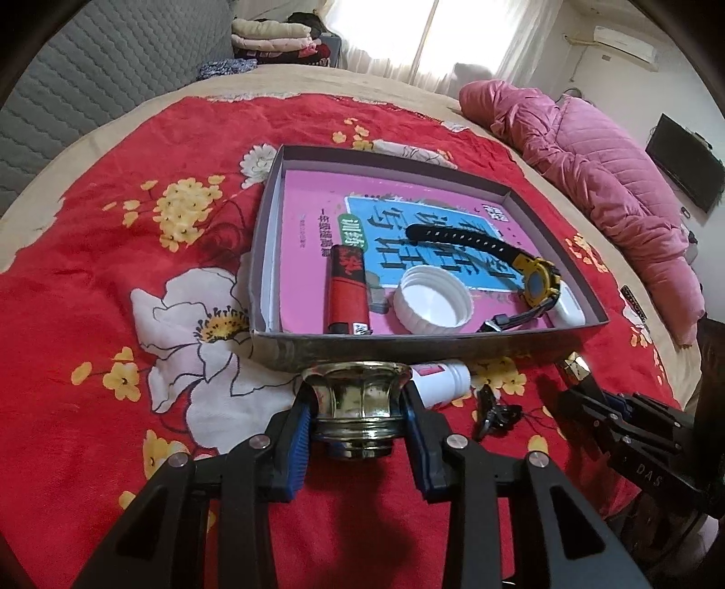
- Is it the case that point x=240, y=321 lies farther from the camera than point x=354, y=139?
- No.
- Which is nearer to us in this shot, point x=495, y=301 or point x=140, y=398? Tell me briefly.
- Looks like point x=140, y=398.
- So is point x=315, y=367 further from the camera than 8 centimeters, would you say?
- Yes.
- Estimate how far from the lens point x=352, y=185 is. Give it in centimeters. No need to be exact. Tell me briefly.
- Estimated at 26 centimeters.
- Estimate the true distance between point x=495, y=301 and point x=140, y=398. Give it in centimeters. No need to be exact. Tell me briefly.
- Roughly 25 centimeters in a straight line.
